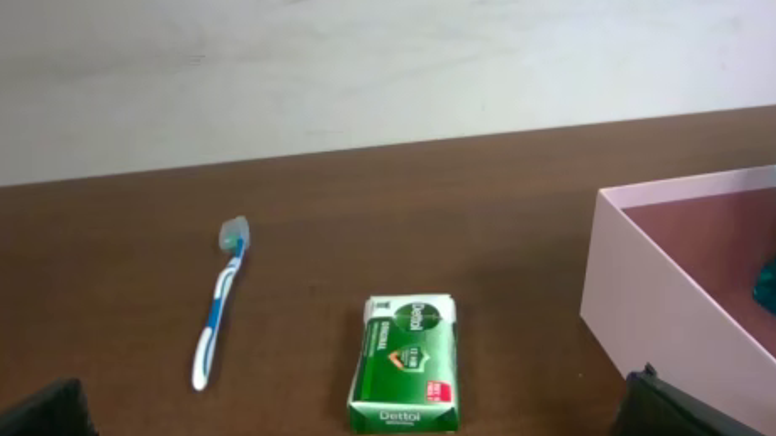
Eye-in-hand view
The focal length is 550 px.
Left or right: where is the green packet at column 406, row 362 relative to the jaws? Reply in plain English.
Going by the photo, right.

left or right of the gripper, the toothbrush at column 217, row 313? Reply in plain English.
Left, that's it.

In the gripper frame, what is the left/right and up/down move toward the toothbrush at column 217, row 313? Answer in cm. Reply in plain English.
Move 9.7 cm left and 15.6 cm down.

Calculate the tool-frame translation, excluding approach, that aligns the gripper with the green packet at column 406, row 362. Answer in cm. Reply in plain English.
Go 2.6 cm right and 12.8 cm down.

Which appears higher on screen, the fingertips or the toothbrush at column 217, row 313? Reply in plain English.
In the shot, the toothbrush at column 217, row 313 appears higher than the fingertips.

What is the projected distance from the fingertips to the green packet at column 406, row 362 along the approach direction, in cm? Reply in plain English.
15.7 cm from the fingertips.

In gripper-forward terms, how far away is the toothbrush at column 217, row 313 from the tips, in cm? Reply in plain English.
Around 23.7 cm forward.

